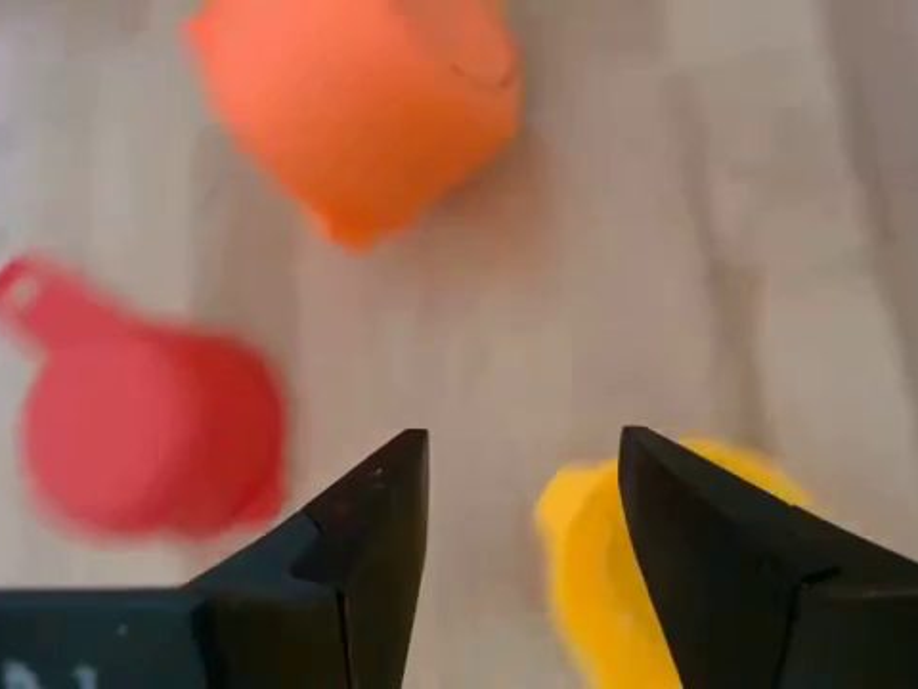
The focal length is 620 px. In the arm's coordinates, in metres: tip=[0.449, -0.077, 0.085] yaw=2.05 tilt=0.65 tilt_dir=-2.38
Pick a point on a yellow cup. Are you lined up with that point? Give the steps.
Yellow cup: at (620, 573)
Spot straight below the gripper: (554, 480)
Gap right in the image ≈ 0.016 m
Gap up in the image ≈ -0.024 m
Image right, in the arm's axes = (cos(yaw), sin(yaw)) = (cos(2.05), sin(2.05)) = (-0.461, 0.887)
Image up, in the arm's axes = (-sin(yaw), cos(yaw)) = (-0.887, -0.461)
Move = gap right × image right + gap up × image up = 0.016 × (-0.461, 0.887) + (-0.024) × (-0.887, -0.461) = (0.014, 0.025) m
Goal = tip + move = (0.449, -0.077) + (0.014, 0.025) = (0.463, -0.052) m
Distance to move = √(0.014² + 0.025²) = 0.029 m
Lined up (within 0.02 m)? 0.029 ≥ 0.02, so no
